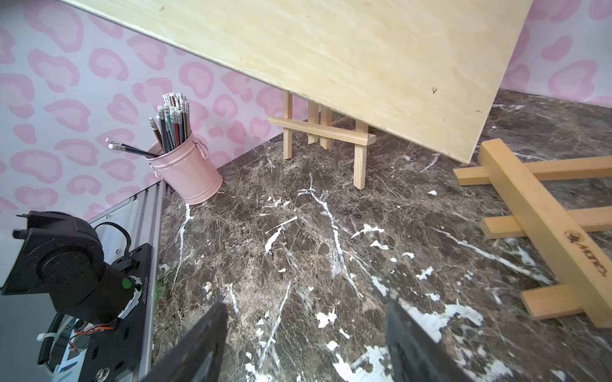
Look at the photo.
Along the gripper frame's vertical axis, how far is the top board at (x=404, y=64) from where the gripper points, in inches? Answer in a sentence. The top board is 3.9 inches up.
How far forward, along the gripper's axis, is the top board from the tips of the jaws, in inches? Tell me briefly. 7.5 inches along the approach axis.
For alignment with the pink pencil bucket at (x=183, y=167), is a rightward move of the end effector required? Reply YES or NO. NO
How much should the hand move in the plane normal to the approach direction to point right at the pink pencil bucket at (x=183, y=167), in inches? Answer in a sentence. Move 8.9 inches left and 2.0 inches down.
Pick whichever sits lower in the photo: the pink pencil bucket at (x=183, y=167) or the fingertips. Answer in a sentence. In the photo, the fingertips appear lower than the pink pencil bucket at (x=183, y=167).
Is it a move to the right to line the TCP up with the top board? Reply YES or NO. YES
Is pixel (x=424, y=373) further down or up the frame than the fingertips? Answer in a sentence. Pixel (x=424, y=373) is further down in the frame.
